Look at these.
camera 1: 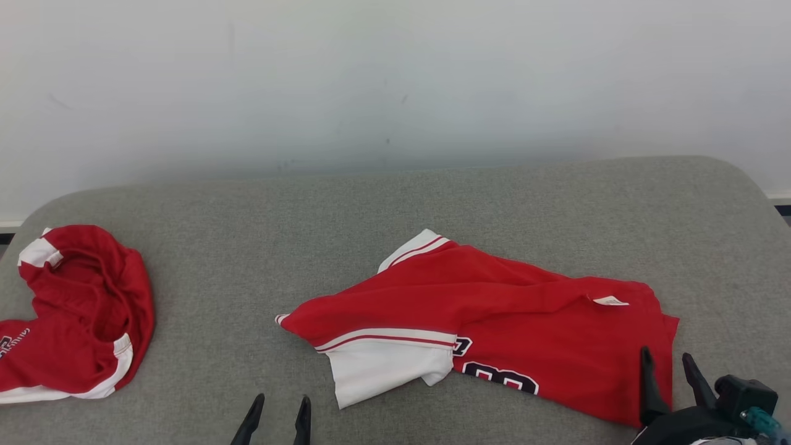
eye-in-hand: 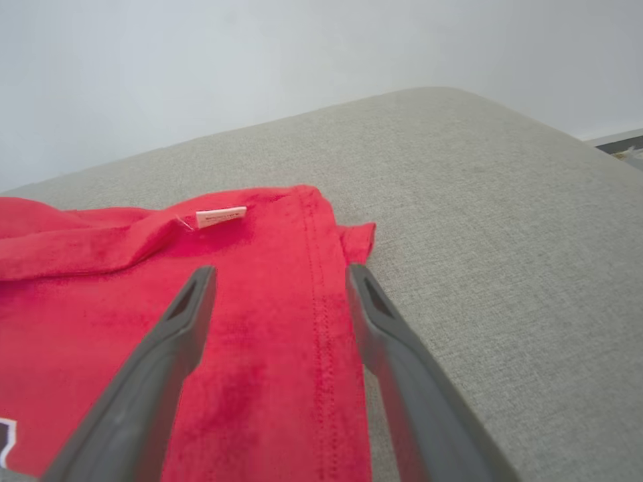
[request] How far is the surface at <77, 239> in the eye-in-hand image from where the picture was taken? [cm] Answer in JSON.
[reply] {"answer_cm": 17.0}
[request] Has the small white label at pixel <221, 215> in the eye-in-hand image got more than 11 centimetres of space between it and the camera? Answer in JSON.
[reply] {"answer": true}
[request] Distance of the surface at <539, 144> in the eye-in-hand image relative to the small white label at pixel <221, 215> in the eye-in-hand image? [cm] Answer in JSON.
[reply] {"answer_cm": 26.7}
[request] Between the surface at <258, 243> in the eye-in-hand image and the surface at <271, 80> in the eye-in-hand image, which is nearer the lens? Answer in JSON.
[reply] {"answer": "surface at <258, 243> in the eye-in-hand image"}
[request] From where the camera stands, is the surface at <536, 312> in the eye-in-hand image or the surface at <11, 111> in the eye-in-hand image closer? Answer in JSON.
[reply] {"answer": "surface at <536, 312> in the eye-in-hand image"}
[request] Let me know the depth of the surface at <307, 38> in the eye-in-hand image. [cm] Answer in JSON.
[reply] {"answer_cm": 50.3}
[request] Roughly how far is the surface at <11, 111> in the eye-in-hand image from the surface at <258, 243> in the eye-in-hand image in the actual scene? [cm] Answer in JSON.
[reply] {"answer_cm": 55.4}
